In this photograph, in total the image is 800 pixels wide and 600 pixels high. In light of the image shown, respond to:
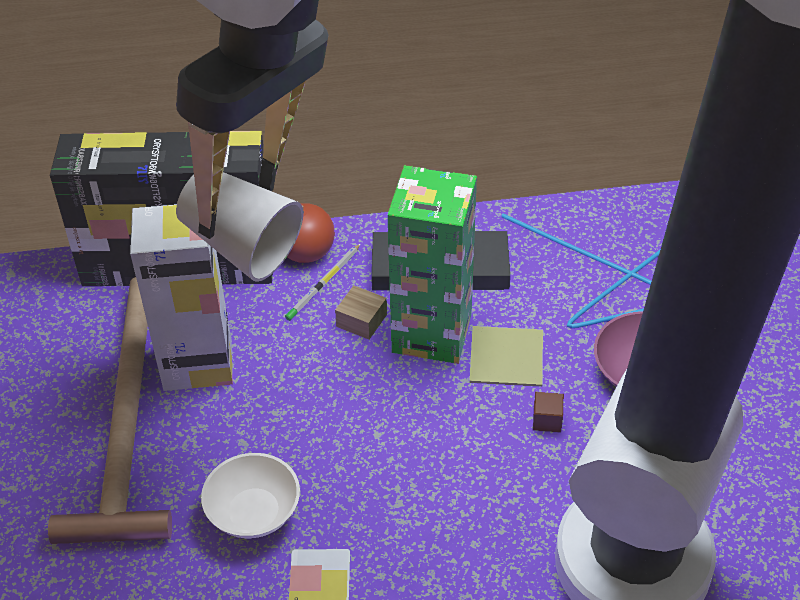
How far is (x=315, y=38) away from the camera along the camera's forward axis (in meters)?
1.020

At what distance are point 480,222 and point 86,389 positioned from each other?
1.573 ft

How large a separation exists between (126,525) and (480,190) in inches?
57.37

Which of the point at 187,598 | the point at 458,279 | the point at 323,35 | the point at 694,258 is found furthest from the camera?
the point at 458,279

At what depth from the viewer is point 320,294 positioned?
1.421 metres

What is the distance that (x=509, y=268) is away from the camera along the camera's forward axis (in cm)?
141.0

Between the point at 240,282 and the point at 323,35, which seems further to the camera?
the point at 240,282

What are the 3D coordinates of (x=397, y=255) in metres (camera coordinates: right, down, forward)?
(-0.002, -0.043, 1.251)

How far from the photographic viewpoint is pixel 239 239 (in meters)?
1.071

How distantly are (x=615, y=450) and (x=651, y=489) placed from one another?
40mm

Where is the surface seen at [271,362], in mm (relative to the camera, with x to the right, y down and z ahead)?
(-134, 65, 1357)

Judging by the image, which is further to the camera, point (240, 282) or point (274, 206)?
point (240, 282)

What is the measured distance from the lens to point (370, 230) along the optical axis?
4.876 ft

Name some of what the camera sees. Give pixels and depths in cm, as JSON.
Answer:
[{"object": "bowl", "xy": [250, 495], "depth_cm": 124.2}, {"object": "pencil", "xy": [321, 283], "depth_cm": 142.1}]

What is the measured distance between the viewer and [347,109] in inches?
106.36

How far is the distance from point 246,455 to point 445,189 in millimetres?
317

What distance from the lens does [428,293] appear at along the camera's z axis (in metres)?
1.281

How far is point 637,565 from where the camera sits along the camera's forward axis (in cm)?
111.3
